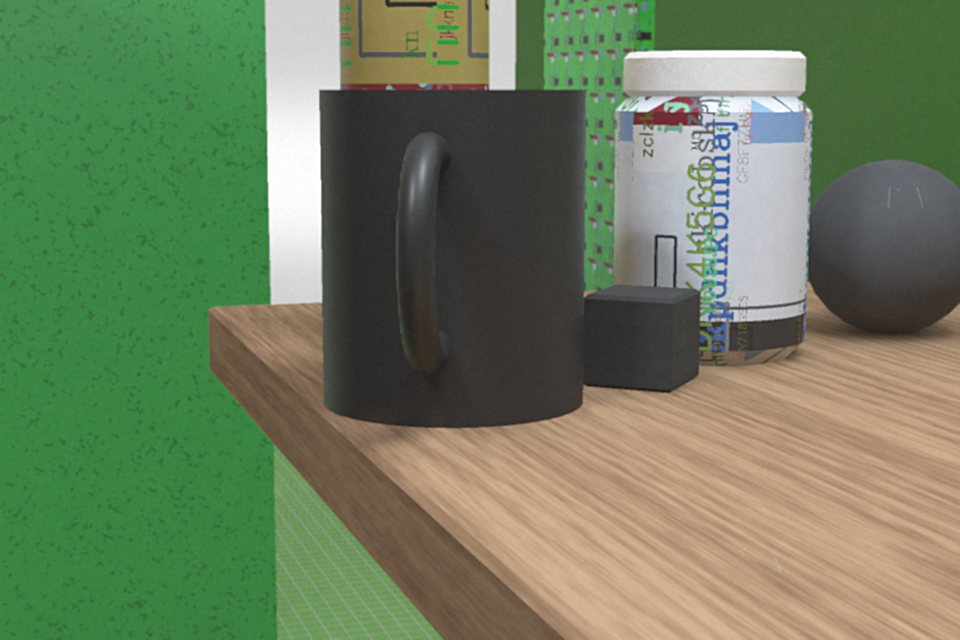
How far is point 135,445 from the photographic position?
202.9 cm

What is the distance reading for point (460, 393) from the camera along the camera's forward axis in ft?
1.431

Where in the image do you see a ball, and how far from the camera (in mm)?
(887, 247), 570 mm

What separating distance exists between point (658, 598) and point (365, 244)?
17.6 centimetres

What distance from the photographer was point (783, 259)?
20.93 inches

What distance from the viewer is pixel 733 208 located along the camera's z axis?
1.712 feet

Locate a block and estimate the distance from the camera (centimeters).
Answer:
[641, 338], 48.8 centimeters

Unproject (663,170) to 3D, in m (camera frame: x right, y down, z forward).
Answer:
(0.062, -0.050, 0.527)

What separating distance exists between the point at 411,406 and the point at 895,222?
224mm

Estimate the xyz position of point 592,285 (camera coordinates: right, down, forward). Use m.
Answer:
(0.222, -0.068, 3.089)

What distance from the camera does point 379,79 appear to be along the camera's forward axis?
0.535 metres

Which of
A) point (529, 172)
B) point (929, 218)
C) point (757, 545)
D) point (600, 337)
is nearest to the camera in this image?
point (757, 545)

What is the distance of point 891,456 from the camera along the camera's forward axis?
40.5cm

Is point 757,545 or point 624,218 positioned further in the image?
point 624,218

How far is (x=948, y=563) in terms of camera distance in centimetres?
31.4

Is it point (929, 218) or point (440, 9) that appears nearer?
point (440, 9)

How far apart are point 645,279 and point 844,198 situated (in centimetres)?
9.8

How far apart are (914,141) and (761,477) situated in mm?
3594

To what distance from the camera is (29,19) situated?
6.287 ft
